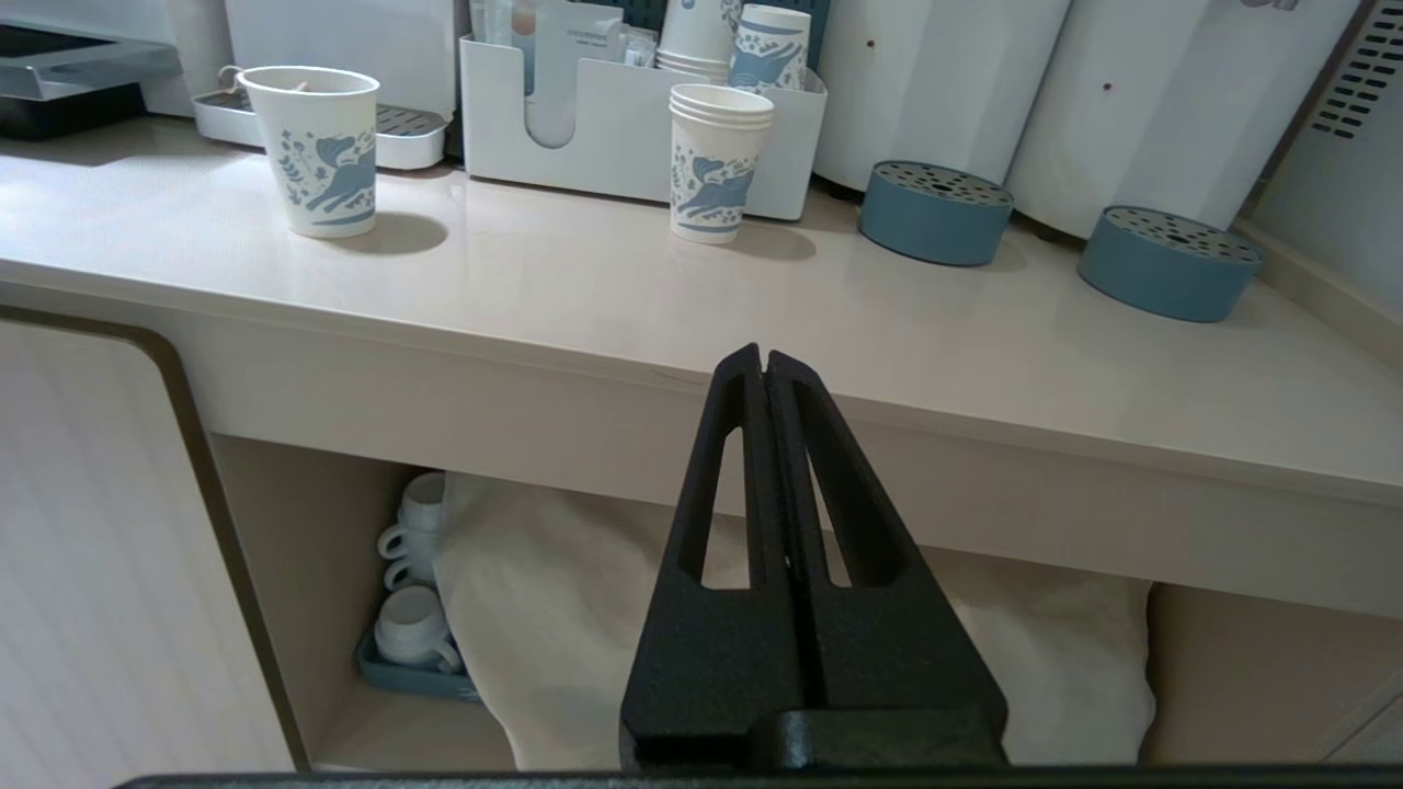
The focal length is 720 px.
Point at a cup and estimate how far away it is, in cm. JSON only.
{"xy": [314, 102], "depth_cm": 40.0}
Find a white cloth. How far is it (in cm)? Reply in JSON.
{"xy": [548, 560], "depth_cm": 67.5}
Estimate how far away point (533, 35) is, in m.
0.520
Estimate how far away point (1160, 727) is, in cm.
69.4
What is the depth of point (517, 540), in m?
0.678
